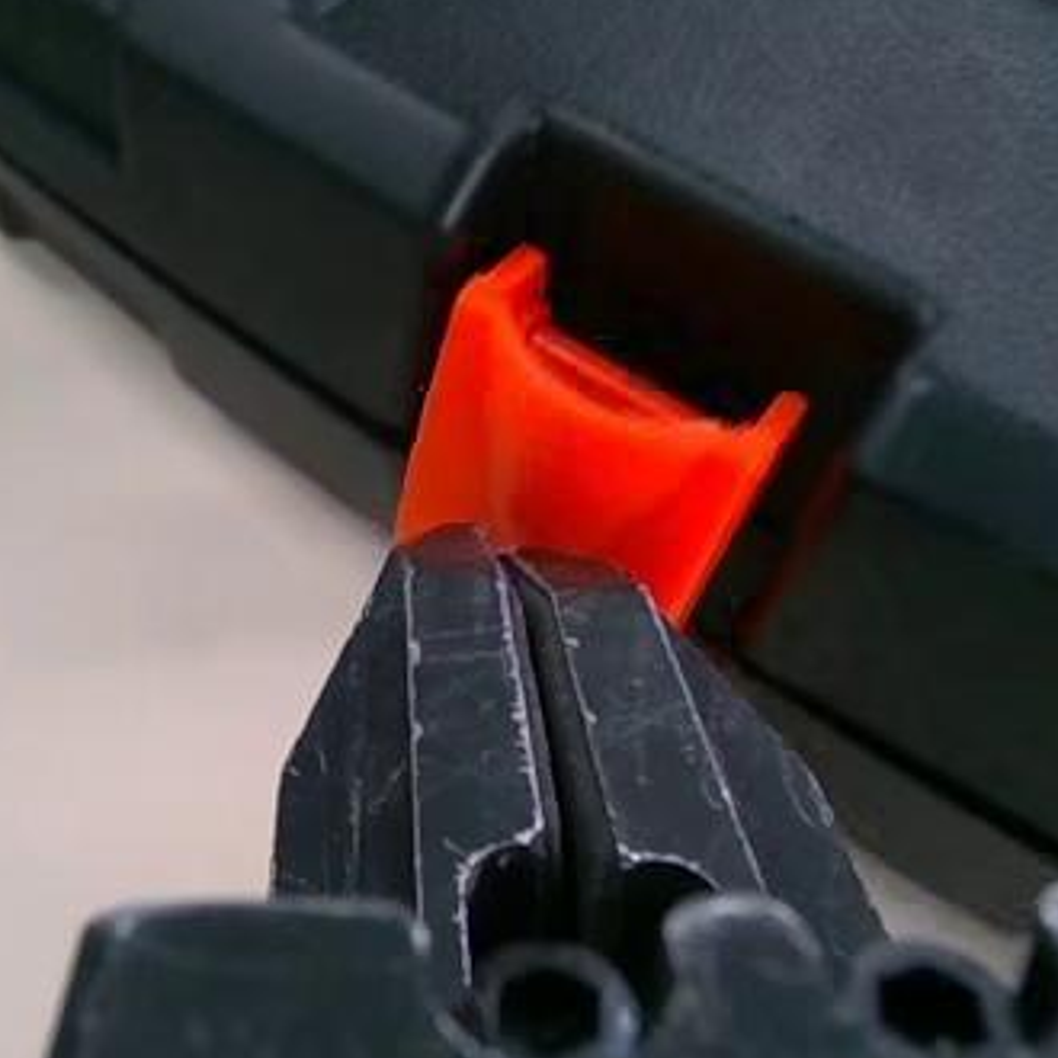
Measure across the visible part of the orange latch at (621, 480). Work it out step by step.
True span: about 2.8 cm
Endpoints: (434, 376), (728, 539)
Apparent span = sqrt((728 - 434)^2 + (539 - 376)^2) = 336 px
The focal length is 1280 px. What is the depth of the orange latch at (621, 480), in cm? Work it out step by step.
Depth = focal length * true span / apparent span = 1280 * 2.8 / 336 = 10.7 cm
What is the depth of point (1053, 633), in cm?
9.7
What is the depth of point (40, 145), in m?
0.147
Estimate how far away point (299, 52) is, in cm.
11.5
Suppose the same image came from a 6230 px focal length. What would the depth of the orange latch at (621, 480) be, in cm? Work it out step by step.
Depth = focal length * true span / apparent span = 6230 * 2.8 / 336 = 51.9 cm
